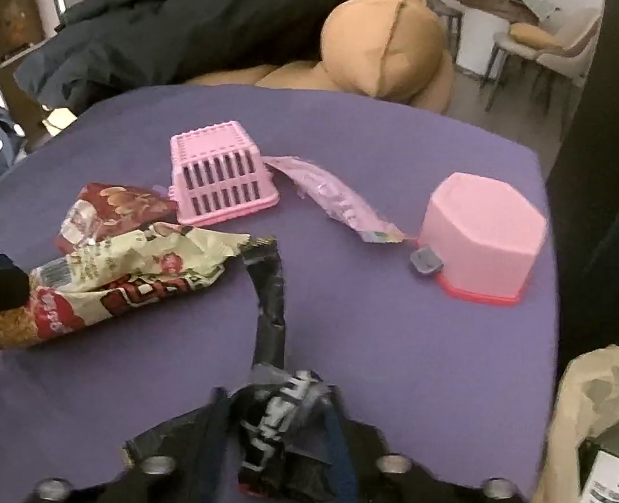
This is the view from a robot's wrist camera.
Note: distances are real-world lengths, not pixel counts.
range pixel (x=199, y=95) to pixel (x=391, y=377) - 359 mm
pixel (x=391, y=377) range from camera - 132 mm
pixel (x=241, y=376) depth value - 133 mm
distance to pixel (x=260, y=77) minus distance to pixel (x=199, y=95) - 147 mm
